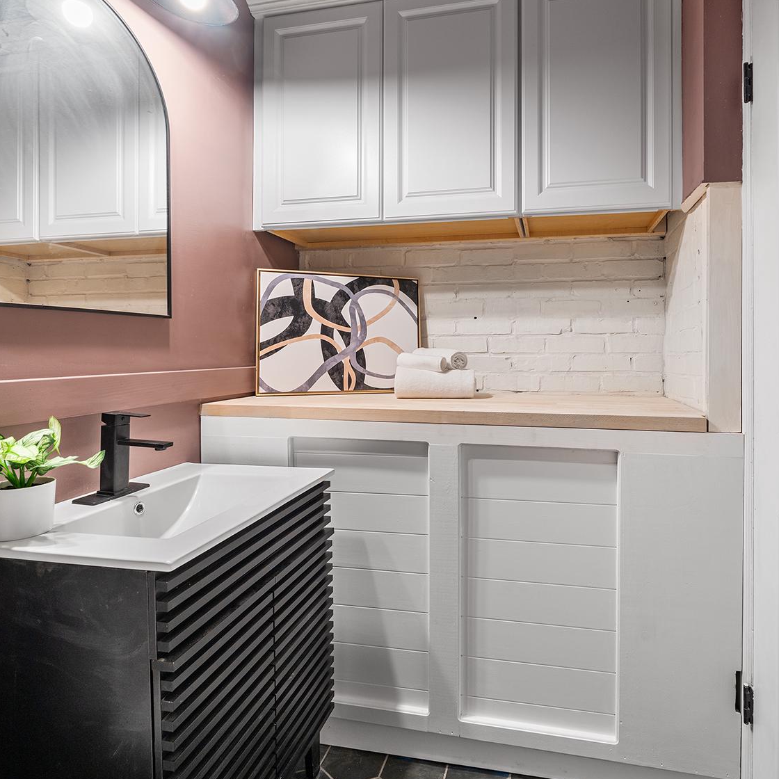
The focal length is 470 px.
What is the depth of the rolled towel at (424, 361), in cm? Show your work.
Edge pixels: (396, 358), (451, 365)
Real size ≈ 19.9 cm
Size in the image = sqrt((451 - 396)^2 + (365 - 358)^2) = 55 px
Depth = focal length * real size / size in the image = 470 * 19.9 / 55 = 170.1 cm
